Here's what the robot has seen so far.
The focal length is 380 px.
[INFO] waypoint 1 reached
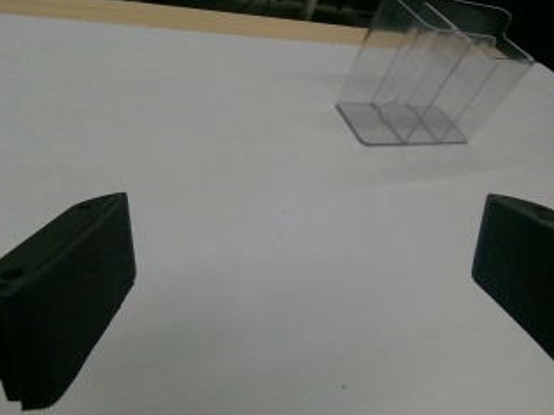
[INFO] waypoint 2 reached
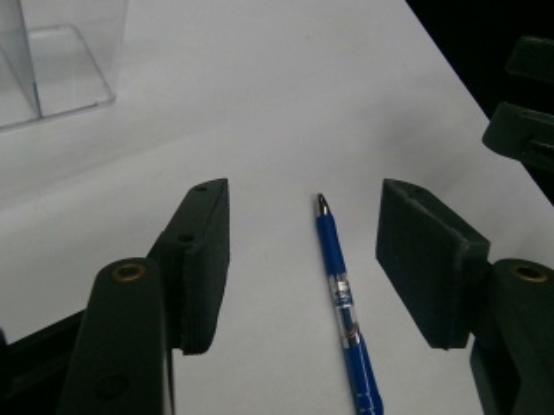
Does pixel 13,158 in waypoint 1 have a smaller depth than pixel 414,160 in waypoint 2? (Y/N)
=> Y
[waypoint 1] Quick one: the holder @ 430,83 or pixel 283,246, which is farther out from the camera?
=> the holder @ 430,83
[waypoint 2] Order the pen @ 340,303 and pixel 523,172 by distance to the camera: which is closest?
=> the pen @ 340,303
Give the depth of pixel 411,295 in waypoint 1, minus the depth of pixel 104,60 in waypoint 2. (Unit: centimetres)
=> 4.1 cm
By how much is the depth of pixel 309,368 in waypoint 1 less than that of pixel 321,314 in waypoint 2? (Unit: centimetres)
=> 4.9 cm
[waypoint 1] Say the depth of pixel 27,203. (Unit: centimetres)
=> 19.9 cm
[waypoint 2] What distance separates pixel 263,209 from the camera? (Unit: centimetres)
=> 24.0 cm
